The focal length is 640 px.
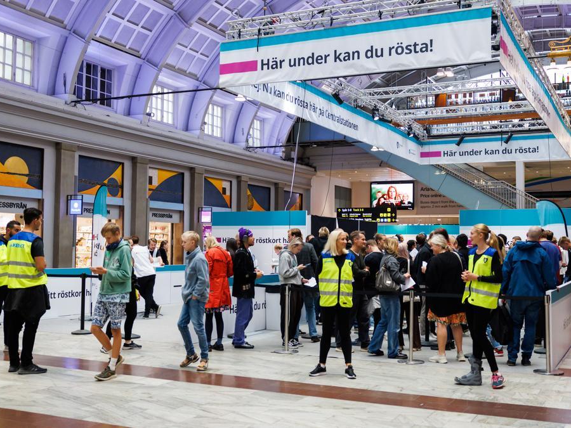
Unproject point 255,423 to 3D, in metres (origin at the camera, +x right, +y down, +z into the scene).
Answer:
(-0.23, 1.59, 4.83)

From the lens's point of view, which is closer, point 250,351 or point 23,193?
point 250,351

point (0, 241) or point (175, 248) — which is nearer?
point (0, 241)

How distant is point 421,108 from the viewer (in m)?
18.8

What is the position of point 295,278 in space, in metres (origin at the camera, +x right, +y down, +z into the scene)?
(0.14, 0.86, 8.41)

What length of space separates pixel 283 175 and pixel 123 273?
78.2 feet

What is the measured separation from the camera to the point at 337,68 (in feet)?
24.8

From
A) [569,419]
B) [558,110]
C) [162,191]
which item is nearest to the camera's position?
[569,419]

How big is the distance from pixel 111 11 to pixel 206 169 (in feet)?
24.2

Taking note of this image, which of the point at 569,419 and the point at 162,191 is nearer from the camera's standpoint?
the point at 569,419

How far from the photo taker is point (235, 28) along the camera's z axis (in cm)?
939

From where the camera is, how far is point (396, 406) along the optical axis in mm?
5363

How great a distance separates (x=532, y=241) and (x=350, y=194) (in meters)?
29.8

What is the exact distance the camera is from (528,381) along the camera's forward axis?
21.3 feet

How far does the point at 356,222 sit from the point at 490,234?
513 inches

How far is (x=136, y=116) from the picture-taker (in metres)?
21.5

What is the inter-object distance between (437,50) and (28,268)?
4943 mm

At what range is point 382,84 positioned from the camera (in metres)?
32.1

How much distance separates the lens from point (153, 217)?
22.5 m

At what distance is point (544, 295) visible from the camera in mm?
7134

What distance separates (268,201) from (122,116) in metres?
9.92

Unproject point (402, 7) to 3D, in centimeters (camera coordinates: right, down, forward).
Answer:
(154, -272, 832)

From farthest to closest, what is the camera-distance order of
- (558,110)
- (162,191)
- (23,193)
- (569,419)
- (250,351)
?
(162,191) > (23,193) > (558,110) > (250,351) > (569,419)
